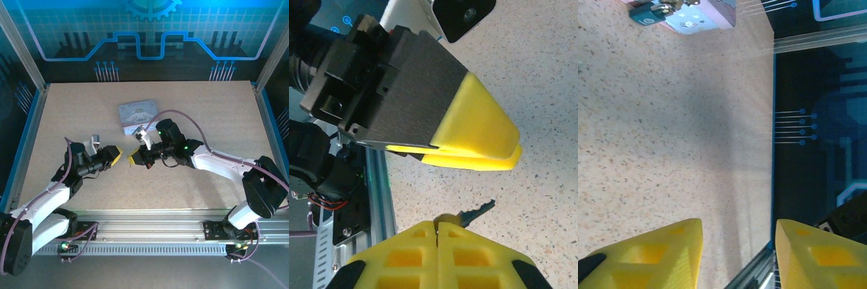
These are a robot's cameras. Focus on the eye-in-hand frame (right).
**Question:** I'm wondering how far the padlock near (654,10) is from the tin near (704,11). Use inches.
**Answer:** approximately 2 in

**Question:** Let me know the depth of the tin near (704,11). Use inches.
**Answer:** approximately 9 in

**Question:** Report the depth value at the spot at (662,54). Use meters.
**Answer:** approximately 0.28 m

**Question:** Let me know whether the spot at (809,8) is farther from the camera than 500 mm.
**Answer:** yes

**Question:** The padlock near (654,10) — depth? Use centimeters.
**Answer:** approximately 22 cm

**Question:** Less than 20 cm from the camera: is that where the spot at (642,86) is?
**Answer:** no

